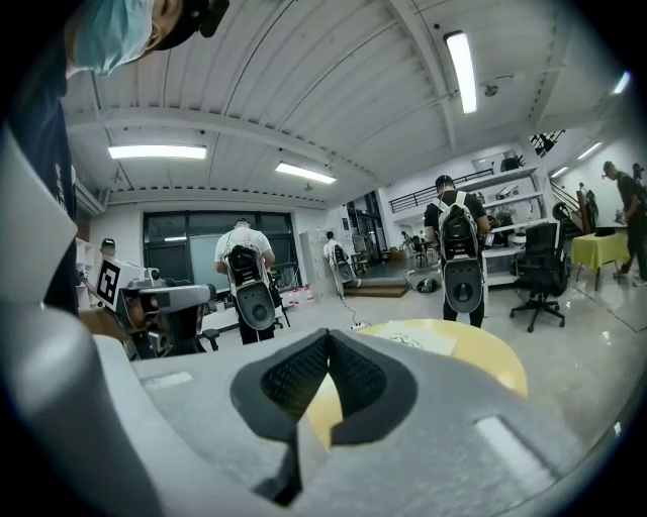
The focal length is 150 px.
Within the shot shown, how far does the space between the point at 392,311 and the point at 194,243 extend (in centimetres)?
419.8

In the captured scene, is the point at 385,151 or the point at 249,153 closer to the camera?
the point at 249,153

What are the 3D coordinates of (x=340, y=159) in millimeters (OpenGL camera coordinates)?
(258, 1808, -2659)

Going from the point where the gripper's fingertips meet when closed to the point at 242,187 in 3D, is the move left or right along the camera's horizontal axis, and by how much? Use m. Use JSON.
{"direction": "left", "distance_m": 1.876}

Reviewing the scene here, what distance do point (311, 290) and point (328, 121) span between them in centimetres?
348.5

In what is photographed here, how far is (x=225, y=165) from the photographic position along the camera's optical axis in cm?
216.3

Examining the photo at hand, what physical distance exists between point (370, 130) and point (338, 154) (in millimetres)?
753

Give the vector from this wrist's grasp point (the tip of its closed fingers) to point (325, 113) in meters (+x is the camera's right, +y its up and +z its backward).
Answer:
(-0.016, 1.921, -1.516)

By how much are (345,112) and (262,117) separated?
110.2 cm

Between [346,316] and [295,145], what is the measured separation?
9.680ft

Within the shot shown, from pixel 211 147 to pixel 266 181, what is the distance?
1.40m

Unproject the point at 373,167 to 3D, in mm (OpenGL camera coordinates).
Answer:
(1085, 1996, -3191)

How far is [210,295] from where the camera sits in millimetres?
175

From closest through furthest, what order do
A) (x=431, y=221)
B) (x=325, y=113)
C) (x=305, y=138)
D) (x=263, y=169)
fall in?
1. (x=431, y=221)
2. (x=325, y=113)
3. (x=305, y=138)
4. (x=263, y=169)

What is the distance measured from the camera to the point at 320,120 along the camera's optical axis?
5.697ft

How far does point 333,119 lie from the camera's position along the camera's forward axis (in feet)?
5.73

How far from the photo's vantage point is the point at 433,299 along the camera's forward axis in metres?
2.34

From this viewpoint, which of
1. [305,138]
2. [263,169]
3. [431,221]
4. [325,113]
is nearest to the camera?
[431,221]

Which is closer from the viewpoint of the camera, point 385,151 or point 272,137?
point 272,137

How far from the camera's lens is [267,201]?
358.4cm

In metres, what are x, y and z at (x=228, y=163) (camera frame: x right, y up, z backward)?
(-1.674, 1.546, -2.135)

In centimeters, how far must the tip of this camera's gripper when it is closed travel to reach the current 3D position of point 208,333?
111.3

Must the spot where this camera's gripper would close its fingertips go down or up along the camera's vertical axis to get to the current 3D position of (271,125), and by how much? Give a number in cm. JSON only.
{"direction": "up", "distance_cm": 178.3}

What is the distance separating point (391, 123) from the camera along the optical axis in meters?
1.88

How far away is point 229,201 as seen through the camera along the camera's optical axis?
3.03m

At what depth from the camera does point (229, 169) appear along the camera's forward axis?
2.29 m
